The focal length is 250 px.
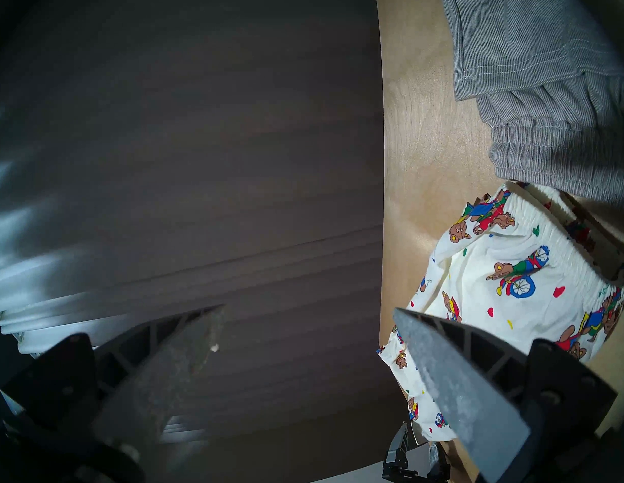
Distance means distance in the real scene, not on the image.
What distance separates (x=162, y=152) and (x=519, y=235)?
36.11 inches

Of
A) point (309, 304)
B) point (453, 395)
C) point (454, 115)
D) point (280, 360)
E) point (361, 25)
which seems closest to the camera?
point (453, 395)

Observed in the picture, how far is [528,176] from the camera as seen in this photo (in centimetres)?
15.9

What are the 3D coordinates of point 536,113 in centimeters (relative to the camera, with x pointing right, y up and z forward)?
(15.2, 8.7, 13.5)

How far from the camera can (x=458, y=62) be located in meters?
0.178

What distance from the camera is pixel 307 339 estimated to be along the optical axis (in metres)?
1.350

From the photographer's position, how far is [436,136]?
0.893 feet

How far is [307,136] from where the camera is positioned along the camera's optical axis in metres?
0.832

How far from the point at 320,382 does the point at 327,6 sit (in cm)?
191.8

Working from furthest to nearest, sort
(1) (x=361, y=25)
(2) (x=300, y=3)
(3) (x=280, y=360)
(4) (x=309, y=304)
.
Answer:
(3) (x=280, y=360) > (4) (x=309, y=304) > (1) (x=361, y=25) > (2) (x=300, y=3)

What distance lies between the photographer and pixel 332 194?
96.7 centimetres

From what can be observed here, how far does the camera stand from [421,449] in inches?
43.24

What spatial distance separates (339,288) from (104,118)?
1.152 metres

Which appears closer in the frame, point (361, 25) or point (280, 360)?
point (361, 25)

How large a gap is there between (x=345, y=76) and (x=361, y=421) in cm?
230.8

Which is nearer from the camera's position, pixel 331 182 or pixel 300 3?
pixel 300 3

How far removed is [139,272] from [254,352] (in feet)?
2.396

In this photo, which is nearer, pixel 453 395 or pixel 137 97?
pixel 453 395

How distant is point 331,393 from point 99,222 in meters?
1.736

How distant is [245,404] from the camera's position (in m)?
1.575

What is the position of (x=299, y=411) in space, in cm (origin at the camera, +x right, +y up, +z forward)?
(-9.0, -128.2, 175.1)

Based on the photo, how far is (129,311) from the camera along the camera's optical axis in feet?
3.434

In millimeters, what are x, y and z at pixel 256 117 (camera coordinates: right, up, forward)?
(-177, 401, 765)
